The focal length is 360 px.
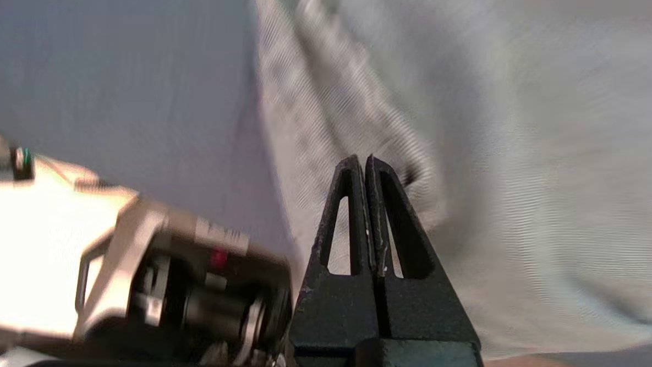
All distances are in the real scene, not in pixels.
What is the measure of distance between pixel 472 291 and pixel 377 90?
0.416 ft

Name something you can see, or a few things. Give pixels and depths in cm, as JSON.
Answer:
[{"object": "garment", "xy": [500, 144], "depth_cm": 18.3}]

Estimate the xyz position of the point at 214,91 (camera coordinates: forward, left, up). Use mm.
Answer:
(261, 82, 68)

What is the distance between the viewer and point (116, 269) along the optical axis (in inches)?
28.96

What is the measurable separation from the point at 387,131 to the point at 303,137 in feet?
0.180

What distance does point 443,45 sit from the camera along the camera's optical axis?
0.187 m

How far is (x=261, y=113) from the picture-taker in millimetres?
256

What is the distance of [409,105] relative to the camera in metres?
0.194

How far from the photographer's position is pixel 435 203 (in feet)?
0.647

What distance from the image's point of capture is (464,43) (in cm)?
18.4

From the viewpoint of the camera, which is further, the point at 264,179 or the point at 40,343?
the point at 40,343

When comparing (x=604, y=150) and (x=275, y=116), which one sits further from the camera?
(x=275, y=116)

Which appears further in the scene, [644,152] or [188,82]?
[188,82]

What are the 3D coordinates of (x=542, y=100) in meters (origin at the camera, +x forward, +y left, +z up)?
(0.180, -0.113, 0.043)

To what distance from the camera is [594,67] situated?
0.169 metres

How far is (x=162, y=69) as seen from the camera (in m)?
0.266

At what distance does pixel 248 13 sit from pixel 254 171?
11.2cm

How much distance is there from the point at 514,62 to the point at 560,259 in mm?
105
